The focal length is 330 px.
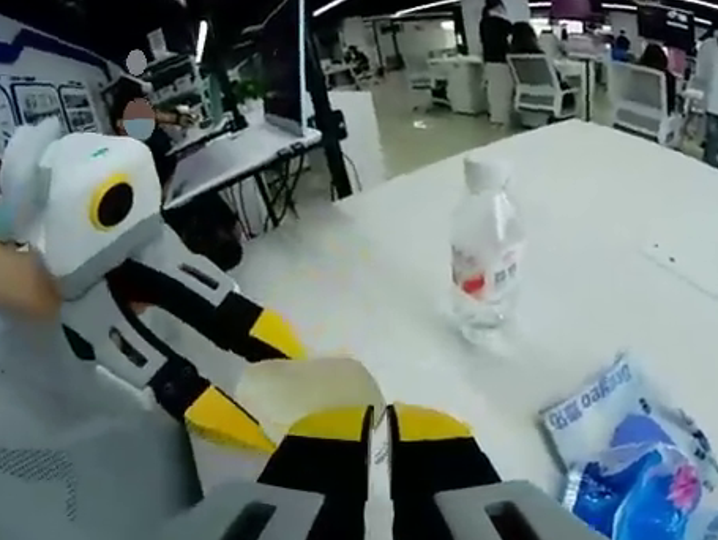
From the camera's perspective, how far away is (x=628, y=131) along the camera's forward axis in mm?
1657

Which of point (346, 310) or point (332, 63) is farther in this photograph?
point (332, 63)

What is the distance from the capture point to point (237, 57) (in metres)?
4.07

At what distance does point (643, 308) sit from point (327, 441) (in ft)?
1.21

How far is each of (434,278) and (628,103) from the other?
99.73 inches

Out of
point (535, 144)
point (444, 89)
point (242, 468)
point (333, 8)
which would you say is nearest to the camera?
point (242, 468)

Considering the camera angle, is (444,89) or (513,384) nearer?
(513,384)

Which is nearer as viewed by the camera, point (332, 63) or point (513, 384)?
point (513, 384)

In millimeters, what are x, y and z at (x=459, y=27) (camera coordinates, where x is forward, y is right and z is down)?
(4384, 1684, -4161)

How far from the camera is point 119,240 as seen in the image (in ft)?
0.44

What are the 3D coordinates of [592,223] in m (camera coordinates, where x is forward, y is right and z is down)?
(0.403, 0.348, -0.067)

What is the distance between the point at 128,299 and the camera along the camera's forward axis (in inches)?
6.69

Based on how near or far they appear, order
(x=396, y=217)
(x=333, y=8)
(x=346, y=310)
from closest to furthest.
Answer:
(x=346, y=310) → (x=396, y=217) → (x=333, y=8)

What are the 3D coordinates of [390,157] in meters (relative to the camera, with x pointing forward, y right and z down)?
(2.938, 0.287, -1.045)

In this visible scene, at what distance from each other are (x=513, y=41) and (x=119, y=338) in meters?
3.13

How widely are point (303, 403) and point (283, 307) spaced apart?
10.77 inches

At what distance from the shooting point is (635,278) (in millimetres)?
300

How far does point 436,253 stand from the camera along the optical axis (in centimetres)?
42.7

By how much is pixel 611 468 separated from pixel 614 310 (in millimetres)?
196

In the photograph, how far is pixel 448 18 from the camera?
14.264 ft

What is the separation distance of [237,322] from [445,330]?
221mm

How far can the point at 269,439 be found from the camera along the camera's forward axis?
129 millimetres

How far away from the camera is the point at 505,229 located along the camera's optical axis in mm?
227
